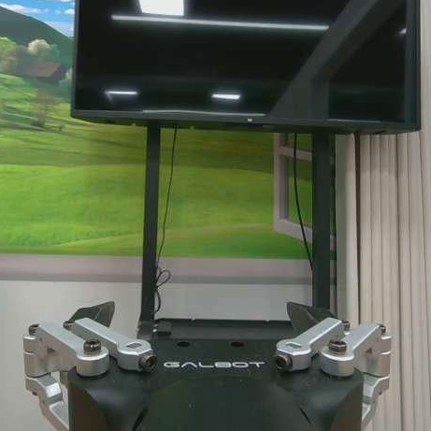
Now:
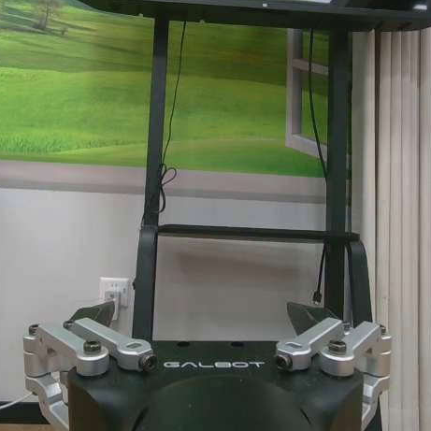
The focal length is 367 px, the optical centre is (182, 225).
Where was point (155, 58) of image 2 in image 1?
[148, 160]
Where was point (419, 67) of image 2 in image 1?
[396, 161]
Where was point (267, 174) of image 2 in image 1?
[257, 258]
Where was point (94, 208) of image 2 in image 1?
[94, 297]
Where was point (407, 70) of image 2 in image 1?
[385, 166]
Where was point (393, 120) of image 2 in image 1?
[372, 213]
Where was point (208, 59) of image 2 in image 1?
[199, 150]
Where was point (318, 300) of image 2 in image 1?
hidden
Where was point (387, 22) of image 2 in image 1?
[364, 130]
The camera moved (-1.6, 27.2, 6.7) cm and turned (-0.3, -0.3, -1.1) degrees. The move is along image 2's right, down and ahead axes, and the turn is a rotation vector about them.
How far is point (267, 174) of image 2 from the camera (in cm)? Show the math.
Same point in image 1: (257, 258)
Lens distortion: small
Corrected for the turn = (257, 258) rotated by (0.3, 0.3, 1.1) degrees = (258, 258)
Disparity in y = 258 - 174 = 84 px
Pixels from centre = 258 - 225 = 33 px
Depth = (focal length * move down - pixels from centre * move ahead) / disparity = (367 * 27.2 - 33 * 6.7) / 84 = (9982.4 - 221.1) / 84 = 9761.3 / 84 = 116.2 cm
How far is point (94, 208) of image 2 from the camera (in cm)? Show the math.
Same point in image 1: (94, 297)
Lens distortion: small
Corrected for the turn = (94, 297) rotated by (0.3, 0.3, 1.1) degrees = (95, 293)
Disparity in y = 293 - 208 = 85 px
Pixels from centre = 293 - 225 = 68 px
Depth = (focal length * move down - pixels from centre * move ahead) / disparity = (367 * 27.2 - 68 * 6.7) / 85 = (9982.4 - 455.6) / 85 = 9526.8 / 85 = 112.1 cm
